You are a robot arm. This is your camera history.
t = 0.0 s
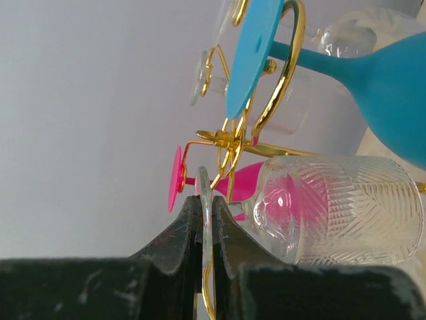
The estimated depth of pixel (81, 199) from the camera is 54.6 cm.
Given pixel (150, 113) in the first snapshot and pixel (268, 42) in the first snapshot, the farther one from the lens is pixel (150, 113) in the first snapshot.
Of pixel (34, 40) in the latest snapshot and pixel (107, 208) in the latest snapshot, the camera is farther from pixel (107, 208) in the latest snapshot.
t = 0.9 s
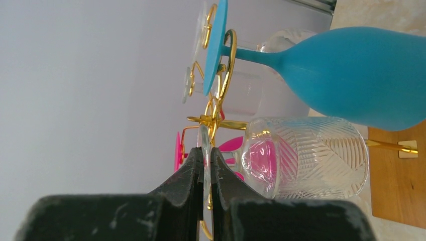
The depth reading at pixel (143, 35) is 50.7 cm.
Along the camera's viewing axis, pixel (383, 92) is 15.9 cm out.
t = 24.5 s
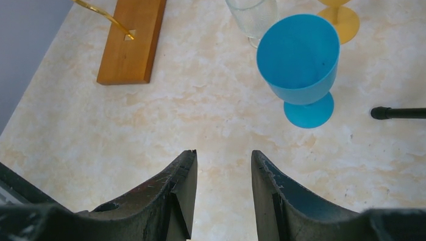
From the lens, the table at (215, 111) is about 45.9 cm away.
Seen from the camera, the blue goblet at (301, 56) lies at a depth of 31.1 cm.
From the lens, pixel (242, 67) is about 46.2 cm away.
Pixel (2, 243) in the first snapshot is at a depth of 55.0 cm.
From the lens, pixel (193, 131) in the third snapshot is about 46.4 cm away.
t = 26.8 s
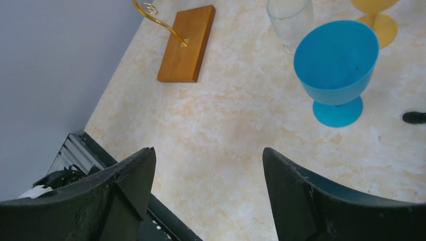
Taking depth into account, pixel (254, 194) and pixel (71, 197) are 36.3 cm apart.
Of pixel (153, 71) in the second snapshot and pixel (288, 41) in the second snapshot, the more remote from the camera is pixel (153, 71) in the second snapshot.
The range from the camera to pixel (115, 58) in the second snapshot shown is 50.5 cm.
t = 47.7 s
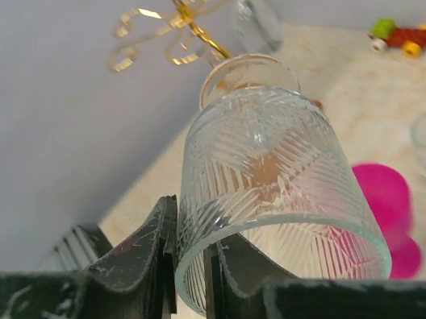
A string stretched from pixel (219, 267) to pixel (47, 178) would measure 77.7 cm.
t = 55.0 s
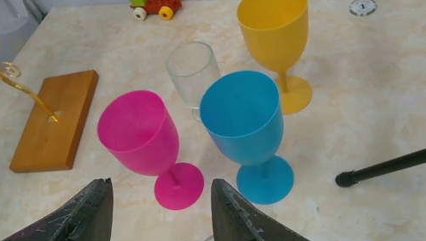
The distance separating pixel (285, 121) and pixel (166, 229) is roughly 22.8 cm.
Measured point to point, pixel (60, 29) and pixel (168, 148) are 60.7 cm apart.
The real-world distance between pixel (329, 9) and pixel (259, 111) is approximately 32.9 cm.
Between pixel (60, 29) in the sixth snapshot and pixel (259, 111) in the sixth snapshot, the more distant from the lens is pixel (60, 29) in the sixth snapshot.
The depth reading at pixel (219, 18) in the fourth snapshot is 55.9 cm.
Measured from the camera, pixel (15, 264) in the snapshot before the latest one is 78.6 cm away.
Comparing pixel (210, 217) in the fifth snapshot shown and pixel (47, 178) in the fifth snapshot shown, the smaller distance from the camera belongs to pixel (210, 217) in the fifth snapshot shown.
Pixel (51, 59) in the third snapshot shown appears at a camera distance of 67.2 cm.
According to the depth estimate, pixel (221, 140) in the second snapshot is 59.4 cm from the camera.
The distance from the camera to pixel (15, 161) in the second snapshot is 50.1 cm.
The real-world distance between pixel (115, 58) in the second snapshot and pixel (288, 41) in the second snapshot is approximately 41.0 cm.
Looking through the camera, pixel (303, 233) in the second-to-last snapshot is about 13.9 cm away.
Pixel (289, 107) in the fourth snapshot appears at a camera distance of 40.7 cm.
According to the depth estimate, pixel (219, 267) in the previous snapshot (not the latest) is 7.8 cm from the camera.
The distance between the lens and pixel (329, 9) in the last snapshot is 66.7 cm.
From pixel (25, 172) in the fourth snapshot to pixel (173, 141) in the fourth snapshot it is 54.0 cm.
